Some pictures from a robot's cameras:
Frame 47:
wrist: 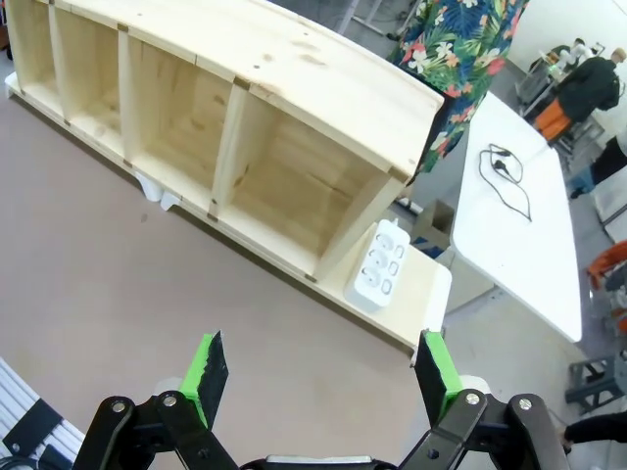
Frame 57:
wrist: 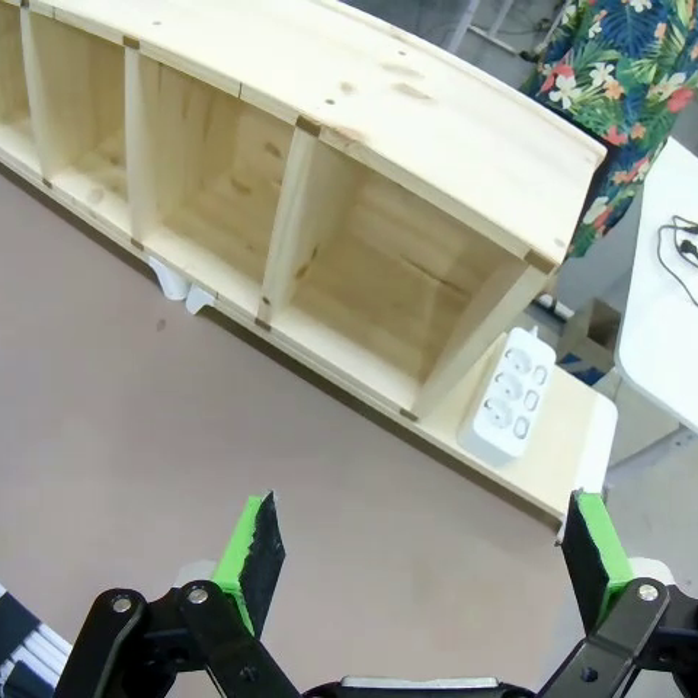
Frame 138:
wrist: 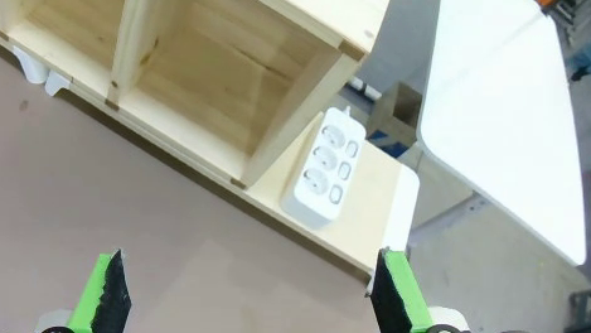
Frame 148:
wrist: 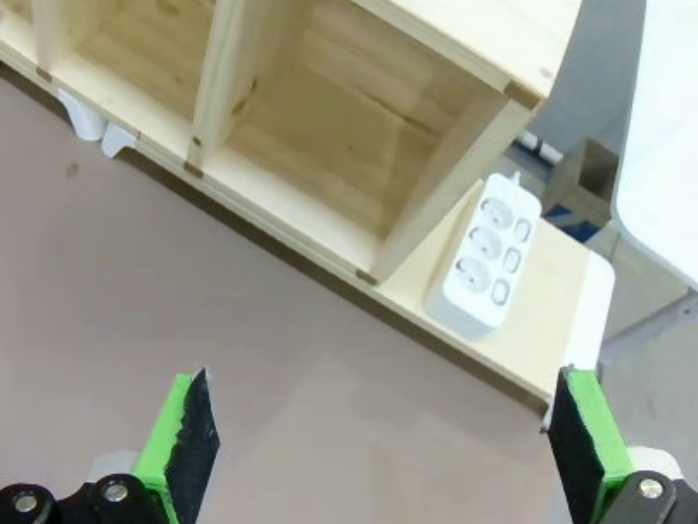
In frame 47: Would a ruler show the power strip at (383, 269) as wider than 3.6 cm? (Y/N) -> Y.
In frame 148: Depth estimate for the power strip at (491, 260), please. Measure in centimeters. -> 60.1 cm.
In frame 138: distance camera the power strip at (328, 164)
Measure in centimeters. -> 60.7 cm.
